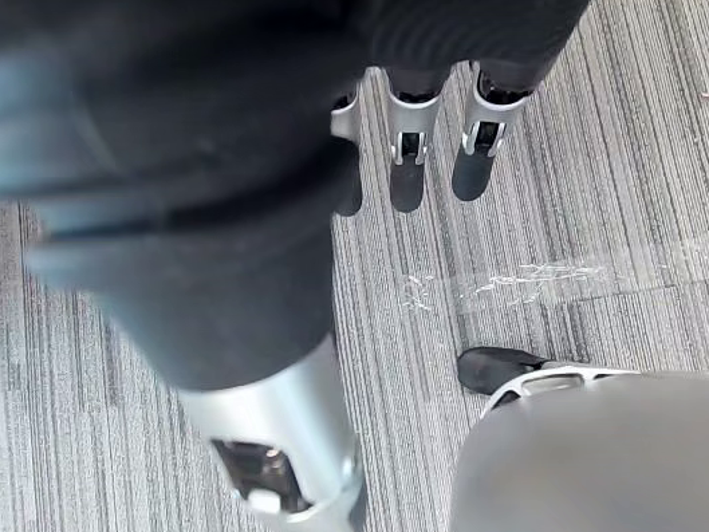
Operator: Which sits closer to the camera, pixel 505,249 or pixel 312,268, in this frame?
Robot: Pixel 312,268.
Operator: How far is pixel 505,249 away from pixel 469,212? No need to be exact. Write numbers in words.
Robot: Eight centimetres.
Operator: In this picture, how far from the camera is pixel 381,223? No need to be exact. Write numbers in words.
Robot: Sixty-four centimetres.
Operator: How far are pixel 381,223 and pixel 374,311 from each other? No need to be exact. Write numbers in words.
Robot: Fourteen centimetres.
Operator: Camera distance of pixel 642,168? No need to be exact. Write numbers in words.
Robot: Fifty-five centimetres.
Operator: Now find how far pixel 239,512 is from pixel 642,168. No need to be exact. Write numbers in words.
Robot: Seventy-eight centimetres.
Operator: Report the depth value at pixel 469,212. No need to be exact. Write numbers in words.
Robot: Sixty centimetres.
